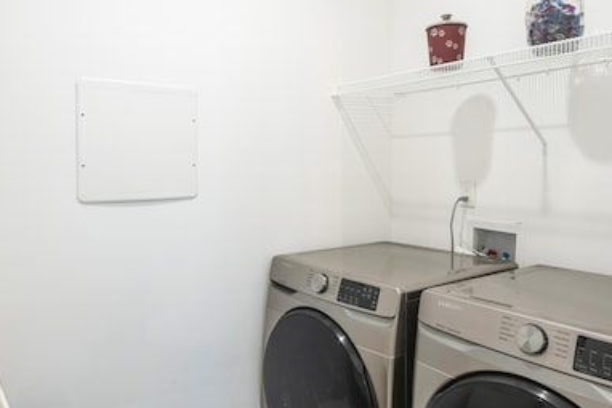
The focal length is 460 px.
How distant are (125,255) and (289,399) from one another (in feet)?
2.63

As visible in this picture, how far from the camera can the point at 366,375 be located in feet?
4.69

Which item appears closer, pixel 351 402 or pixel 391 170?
pixel 351 402

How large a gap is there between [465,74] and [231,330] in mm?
1396

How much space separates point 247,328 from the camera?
73.5 inches

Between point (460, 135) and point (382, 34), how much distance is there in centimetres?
67

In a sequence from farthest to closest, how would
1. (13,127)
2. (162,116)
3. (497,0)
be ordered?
(497,0) > (162,116) > (13,127)

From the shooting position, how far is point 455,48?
1.78 meters

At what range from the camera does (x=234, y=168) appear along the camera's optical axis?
1.79 metres

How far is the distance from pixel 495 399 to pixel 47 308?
128 cm

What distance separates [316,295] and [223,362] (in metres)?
0.51

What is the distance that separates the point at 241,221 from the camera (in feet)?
5.99

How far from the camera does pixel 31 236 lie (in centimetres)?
136

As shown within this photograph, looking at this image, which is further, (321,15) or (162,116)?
(321,15)

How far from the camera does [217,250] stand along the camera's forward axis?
5.78 ft

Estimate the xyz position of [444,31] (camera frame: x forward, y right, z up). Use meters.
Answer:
(1.76, 0.53, 0.67)

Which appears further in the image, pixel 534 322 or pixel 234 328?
pixel 234 328

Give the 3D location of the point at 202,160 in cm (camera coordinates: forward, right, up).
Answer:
(170, -39, 17)

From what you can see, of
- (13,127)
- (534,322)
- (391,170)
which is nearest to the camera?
(534,322)

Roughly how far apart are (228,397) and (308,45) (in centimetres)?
150

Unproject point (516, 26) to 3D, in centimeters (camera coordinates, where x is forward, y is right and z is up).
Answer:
(182, 82, 70)

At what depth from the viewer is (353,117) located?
2189mm

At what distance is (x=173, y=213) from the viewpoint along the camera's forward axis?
1.64m
